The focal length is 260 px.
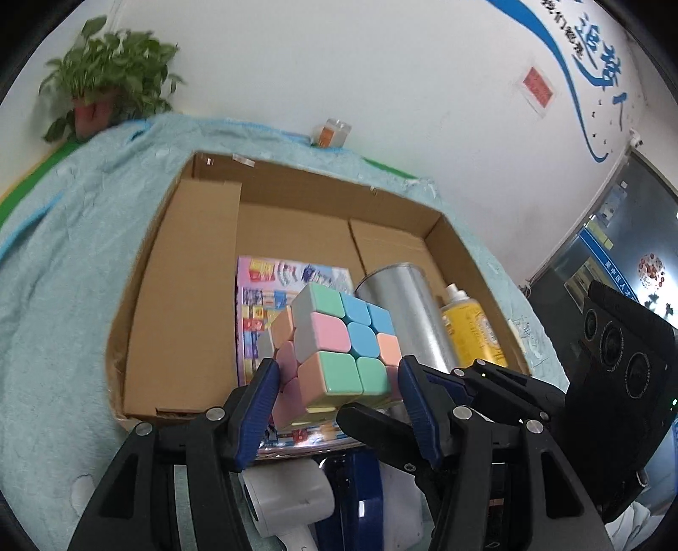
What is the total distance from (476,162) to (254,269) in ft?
4.106

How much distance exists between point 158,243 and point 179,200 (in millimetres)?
70

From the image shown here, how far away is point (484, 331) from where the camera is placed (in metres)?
0.274

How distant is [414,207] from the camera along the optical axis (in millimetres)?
467

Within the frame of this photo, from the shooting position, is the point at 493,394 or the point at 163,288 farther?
the point at 163,288

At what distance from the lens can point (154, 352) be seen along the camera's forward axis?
0.466 feet

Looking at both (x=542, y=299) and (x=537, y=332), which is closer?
(x=537, y=332)

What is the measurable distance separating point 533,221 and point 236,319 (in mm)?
2110

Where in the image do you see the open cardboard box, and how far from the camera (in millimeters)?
(182,297), 178 millimeters

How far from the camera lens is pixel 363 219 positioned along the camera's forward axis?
468 mm

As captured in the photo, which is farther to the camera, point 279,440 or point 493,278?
point 493,278

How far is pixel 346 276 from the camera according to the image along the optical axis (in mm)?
312

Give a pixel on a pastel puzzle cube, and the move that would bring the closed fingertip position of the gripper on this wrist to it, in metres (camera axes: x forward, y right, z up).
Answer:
(343, 339), offset (-0.006, 0.002, 0.012)

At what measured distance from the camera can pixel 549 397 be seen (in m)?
0.124

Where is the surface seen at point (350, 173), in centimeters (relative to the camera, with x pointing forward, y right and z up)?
(69.0, 2.9, 34.0)

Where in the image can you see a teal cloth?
(64, 276)

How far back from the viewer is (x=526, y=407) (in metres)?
0.114

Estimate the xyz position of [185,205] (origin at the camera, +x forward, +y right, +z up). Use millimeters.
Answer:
(235, -167, 94)

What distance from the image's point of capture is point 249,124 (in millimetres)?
639

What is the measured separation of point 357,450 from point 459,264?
0.367m
